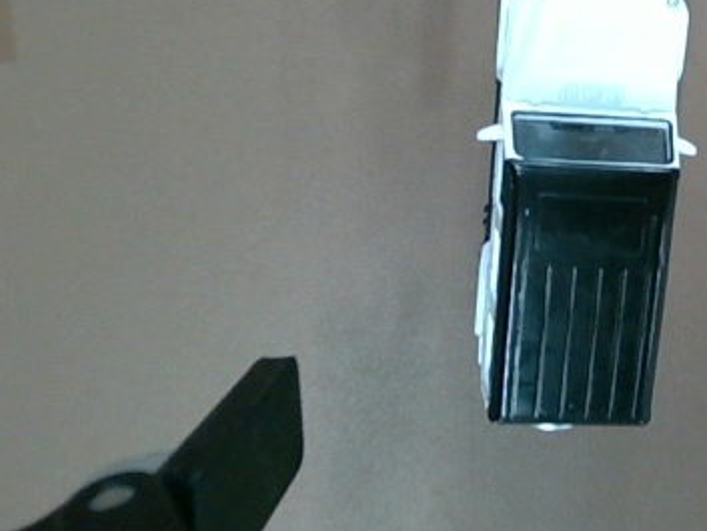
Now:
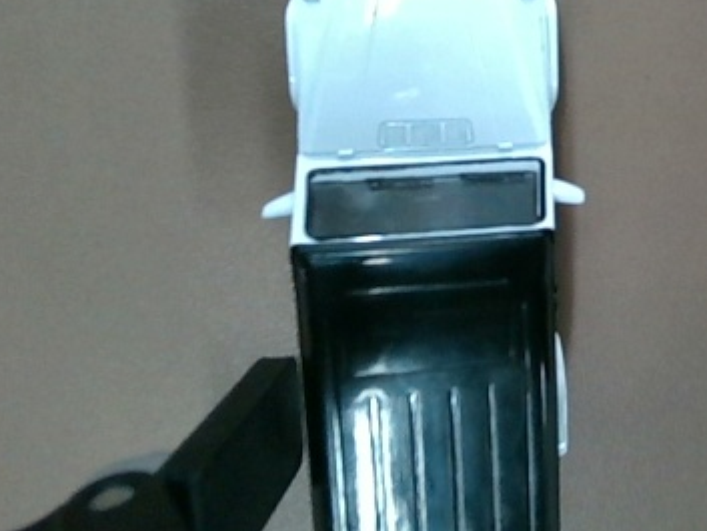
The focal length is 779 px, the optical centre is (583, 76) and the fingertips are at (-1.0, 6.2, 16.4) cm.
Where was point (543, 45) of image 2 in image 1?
[678, 41]
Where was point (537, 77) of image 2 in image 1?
[671, 64]
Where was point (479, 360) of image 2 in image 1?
[619, 251]
